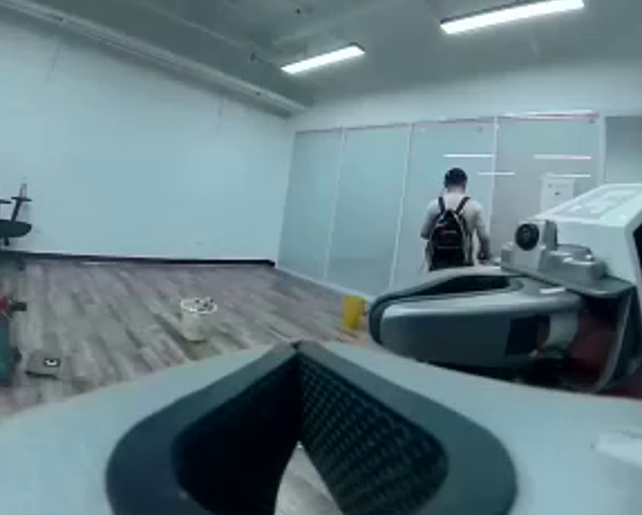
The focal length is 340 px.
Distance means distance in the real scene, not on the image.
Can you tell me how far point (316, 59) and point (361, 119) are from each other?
1.376 m

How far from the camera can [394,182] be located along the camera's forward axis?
14.185 feet

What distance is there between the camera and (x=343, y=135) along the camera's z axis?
191.11 inches

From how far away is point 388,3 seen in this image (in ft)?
9.953

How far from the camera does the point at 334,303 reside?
4236mm

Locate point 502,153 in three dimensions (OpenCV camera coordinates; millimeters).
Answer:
(2027, -1074, 3406)

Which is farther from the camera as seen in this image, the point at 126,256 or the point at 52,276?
the point at 126,256

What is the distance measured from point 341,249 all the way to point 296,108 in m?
2.459

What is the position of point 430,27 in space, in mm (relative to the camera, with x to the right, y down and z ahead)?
(1467, -2832, 3564)

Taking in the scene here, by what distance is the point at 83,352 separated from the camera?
187.9cm

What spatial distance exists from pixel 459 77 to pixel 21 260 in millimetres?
5594

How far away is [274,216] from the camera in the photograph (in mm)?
5794

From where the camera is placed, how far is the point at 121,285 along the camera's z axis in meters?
3.309

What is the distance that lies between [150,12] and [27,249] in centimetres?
340.6

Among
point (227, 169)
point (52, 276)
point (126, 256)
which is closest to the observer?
point (52, 276)

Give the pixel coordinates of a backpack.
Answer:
(457, 218)

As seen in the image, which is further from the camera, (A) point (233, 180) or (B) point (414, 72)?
(A) point (233, 180)

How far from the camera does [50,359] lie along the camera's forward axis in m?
1.660
